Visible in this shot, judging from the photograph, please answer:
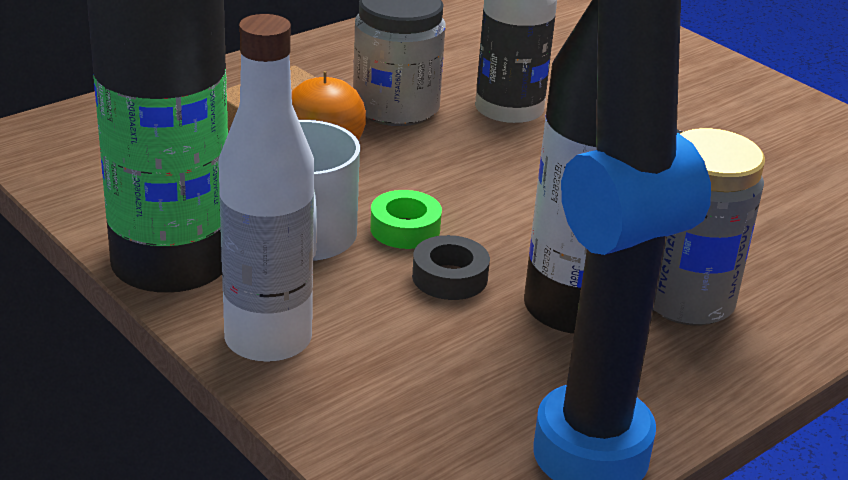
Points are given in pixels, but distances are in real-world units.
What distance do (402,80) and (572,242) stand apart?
1.002 feet

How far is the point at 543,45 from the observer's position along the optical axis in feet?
3.805

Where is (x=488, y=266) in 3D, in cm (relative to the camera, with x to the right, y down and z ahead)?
(4.7, 1.9, 97.1)

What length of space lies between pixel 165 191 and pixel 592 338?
12.59 inches

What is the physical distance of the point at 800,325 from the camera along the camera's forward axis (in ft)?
3.155

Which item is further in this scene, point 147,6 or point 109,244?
point 109,244

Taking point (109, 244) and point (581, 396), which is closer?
point (581, 396)

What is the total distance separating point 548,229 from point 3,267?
0.768 m

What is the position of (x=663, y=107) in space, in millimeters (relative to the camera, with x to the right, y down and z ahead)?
(123, -68, 688)

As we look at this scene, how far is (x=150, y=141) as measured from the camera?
88.3cm

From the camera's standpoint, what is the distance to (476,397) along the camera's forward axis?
875 mm

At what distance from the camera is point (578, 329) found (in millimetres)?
771

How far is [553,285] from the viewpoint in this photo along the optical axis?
92.4 centimetres

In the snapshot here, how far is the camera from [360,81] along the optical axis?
1.163 m

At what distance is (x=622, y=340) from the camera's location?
2.477ft

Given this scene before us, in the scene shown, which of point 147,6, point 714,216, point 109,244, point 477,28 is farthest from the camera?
point 477,28

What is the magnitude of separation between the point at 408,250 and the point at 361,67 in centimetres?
21.5

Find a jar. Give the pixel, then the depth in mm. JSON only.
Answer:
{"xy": [399, 59], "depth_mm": 1133}
